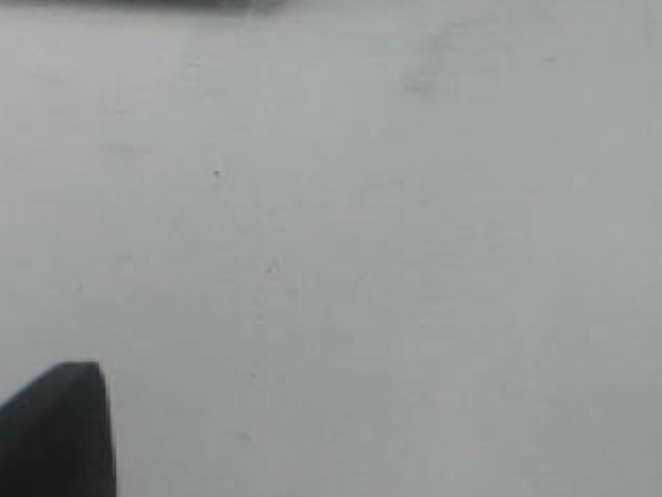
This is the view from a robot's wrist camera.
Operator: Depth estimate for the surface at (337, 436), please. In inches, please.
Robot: Around 15.5 inches.
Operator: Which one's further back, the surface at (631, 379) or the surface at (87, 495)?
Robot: The surface at (631, 379) is the farther one.
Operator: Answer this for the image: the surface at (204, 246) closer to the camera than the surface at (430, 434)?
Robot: no
